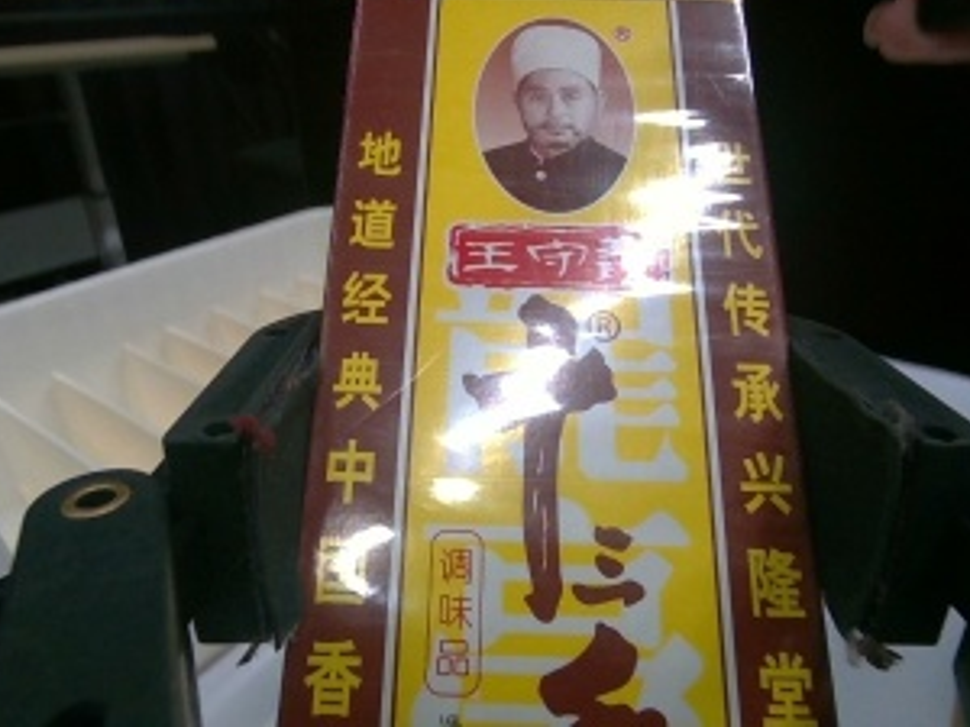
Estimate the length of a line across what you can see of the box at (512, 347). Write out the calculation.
True span: about 5.1 cm
Edges: (324, 347), (784, 347)
Span in pixels = 784 - 324 = 460 px
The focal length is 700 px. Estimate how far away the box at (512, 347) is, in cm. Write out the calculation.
Depth = focal length * true span / span in pixels = 700 * 5.1 / 460 = 7.8 cm
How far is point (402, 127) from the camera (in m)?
0.09
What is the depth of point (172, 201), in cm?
236.5
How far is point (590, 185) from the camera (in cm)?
8.5
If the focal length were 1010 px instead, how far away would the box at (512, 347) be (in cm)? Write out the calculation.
Depth = focal length * true span / span in pixels = 1010 * 5.1 / 460 = 11.2 cm
